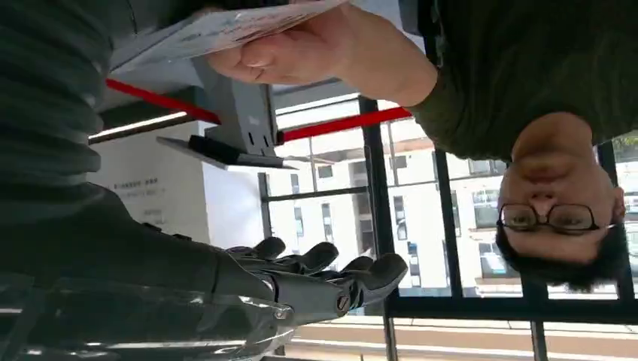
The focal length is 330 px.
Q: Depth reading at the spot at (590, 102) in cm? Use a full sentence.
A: The z-distance from the camera to the spot at (590, 102) is 53.6 cm.
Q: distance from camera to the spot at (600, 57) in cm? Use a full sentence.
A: Measured from the camera, the spot at (600, 57) is 51.4 cm away.
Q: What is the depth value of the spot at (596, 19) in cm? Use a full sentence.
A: The spot at (596, 19) sits 50.9 cm from the camera.
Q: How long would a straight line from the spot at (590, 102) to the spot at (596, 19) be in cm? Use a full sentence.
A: The estimated distance from the spot at (596, 19) to the spot at (590, 102) is 12.7 cm.
